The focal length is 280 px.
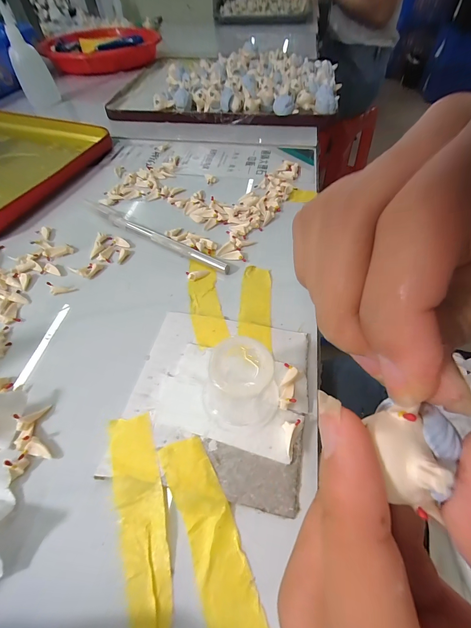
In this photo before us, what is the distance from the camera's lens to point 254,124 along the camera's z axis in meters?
0.341

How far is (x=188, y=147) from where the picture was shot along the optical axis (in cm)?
32.0

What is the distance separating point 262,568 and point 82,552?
0.073 metres

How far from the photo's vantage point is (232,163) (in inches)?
11.68

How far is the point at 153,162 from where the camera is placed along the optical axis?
11.92 inches

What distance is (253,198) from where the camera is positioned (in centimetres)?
24.8

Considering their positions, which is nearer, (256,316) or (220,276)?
(256,316)

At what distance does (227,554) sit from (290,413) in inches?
2.44

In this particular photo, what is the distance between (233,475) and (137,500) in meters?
0.042

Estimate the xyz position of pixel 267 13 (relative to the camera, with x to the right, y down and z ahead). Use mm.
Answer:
(82, -786, 721)

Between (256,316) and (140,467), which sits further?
(256,316)

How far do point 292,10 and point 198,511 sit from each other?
1067mm

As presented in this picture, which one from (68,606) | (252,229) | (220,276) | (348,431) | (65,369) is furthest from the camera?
(252,229)

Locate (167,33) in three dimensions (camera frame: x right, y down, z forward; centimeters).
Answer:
(-20.2, -83.2, 81.6)

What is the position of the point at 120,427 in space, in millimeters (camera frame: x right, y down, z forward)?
(-57, 56, 136)

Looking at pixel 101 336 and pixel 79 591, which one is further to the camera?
pixel 101 336

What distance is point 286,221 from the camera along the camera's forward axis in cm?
23.6

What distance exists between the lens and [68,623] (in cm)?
10.0

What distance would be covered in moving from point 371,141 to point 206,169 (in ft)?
4.700

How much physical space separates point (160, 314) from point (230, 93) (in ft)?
1.000

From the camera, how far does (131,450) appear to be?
12.9 cm

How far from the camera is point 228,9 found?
74.6 centimetres

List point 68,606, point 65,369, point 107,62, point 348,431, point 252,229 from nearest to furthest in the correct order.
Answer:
point 348,431 → point 68,606 → point 65,369 → point 252,229 → point 107,62
